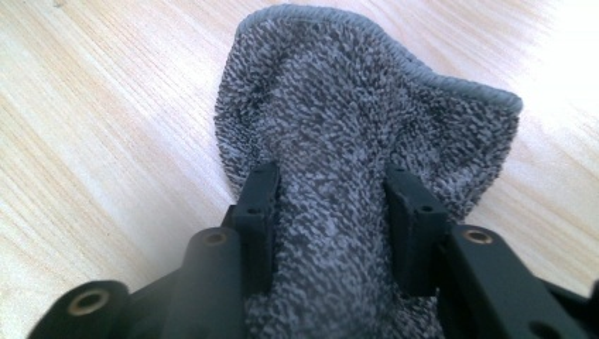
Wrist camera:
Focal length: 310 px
The range from the camera to the grey towel at (353, 120) is 4 in.
Point (503, 88) is at a depth of 6 in.
From the look of it, point (267, 315) is 3 in from the camera.
